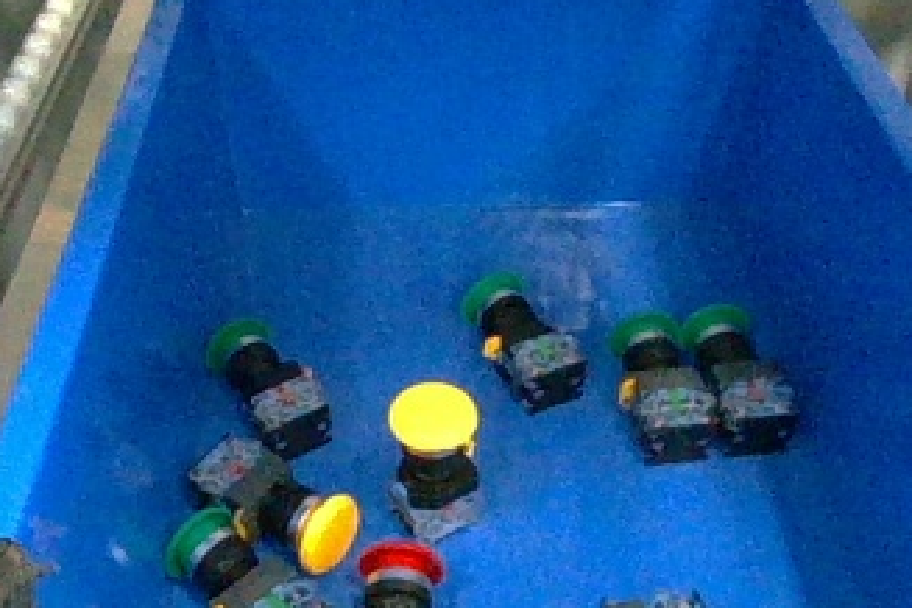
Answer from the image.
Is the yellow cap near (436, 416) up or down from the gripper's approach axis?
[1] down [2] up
1
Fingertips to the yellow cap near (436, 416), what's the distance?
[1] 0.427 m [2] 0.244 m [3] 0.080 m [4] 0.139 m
1
